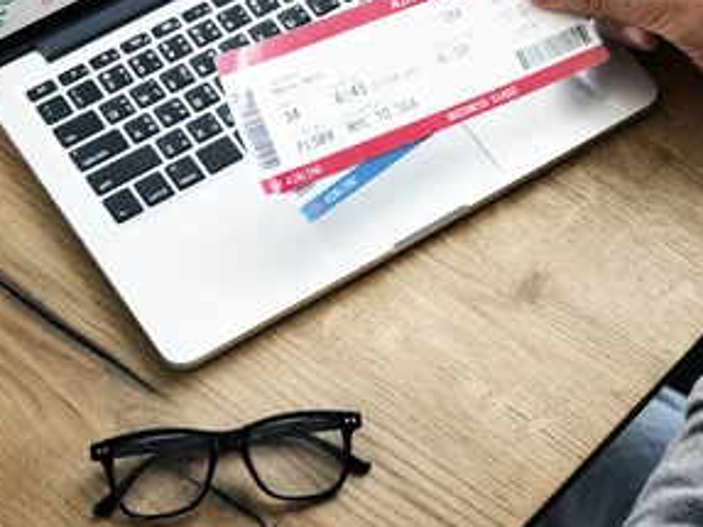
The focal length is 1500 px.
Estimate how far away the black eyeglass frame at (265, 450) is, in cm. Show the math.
Edges: (100, 499), (371, 466)
Actual size: about 16.2 cm
Size in pixels = sqrt((371 - 100)^2 + (499 - 466)^2) = 273 px
Distance from the camera = focal length * actual size / size in pixels = 1500 * 16.2 / 273 = 89.0 cm
